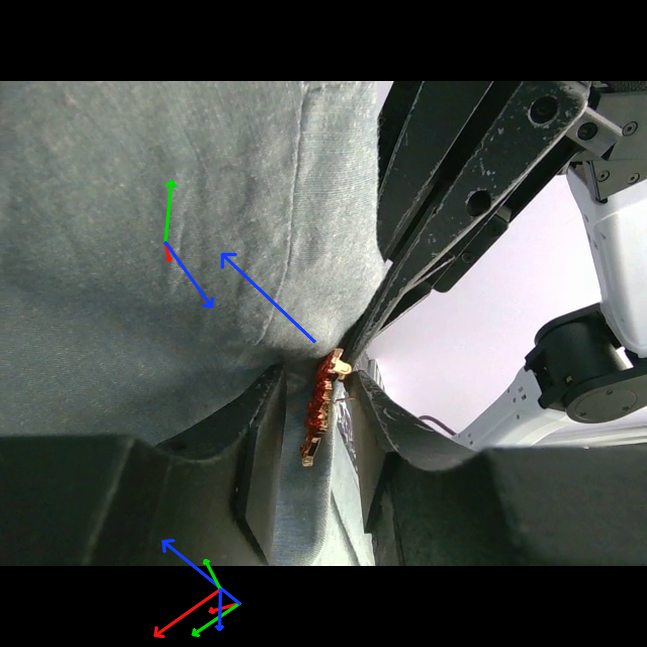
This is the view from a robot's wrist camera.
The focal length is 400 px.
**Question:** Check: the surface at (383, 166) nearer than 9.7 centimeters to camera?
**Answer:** No.

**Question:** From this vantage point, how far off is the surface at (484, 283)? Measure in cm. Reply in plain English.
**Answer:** From where the picture was taken, the surface at (484, 283) is about 74.7 centimeters away.

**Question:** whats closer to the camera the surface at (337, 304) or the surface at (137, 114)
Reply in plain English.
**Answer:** Measured from the camera, the closer of the surface at (337, 304) and the surface at (137, 114) is the surface at (137, 114).

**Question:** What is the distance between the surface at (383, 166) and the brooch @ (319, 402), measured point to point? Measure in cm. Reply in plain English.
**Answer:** As the crow flies, the surface at (383, 166) to the brooch @ (319, 402) is 8.7 centimeters.

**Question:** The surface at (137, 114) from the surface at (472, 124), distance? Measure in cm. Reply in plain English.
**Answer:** The distance separating the surface at (137, 114) and the surface at (472, 124) is roughly 10.5 centimeters.

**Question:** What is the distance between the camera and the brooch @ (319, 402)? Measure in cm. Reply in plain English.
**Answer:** Measured from the camera, the brooch @ (319, 402) is 13.7 centimeters away.

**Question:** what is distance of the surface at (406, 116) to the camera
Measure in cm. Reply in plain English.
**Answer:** The camera sees the surface at (406, 116) at a depth of 13.7 centimeters.

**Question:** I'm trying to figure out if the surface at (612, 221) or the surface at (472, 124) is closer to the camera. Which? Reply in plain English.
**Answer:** Looking at the surface at (612, 221) and the surface at (472, 124), the camera sits closer to the surface at (472, 124).

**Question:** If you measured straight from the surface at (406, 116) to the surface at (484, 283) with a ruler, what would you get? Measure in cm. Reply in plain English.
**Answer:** Measured point to point, the surface at (406, 116) and the surface at (484, 283) are 66.9 centimeters apart.

